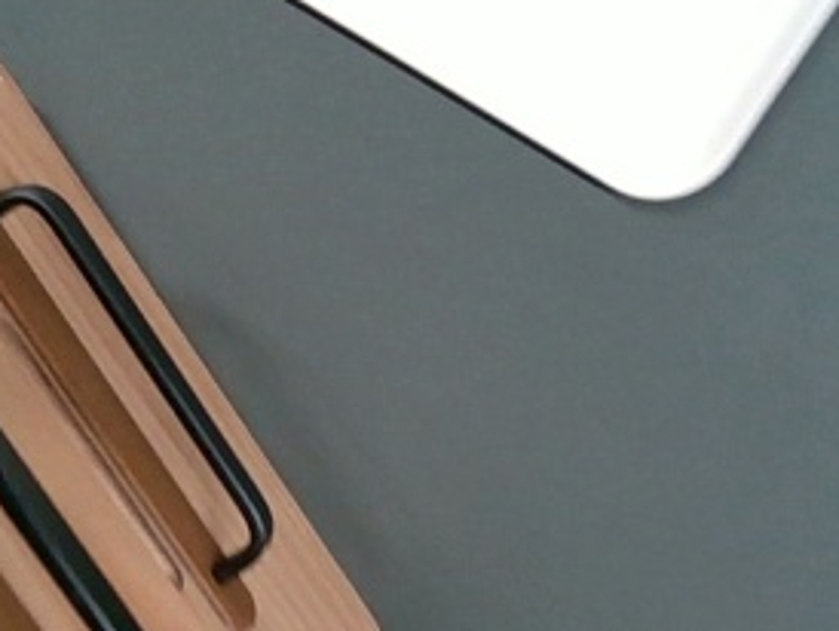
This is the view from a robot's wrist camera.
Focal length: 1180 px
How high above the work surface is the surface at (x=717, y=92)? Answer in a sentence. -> Measured up from the work surface, the surface at (x=717, y=92) is at 0.000 m.
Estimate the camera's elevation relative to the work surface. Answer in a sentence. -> The lens's height over the work surface is 0.538 m.
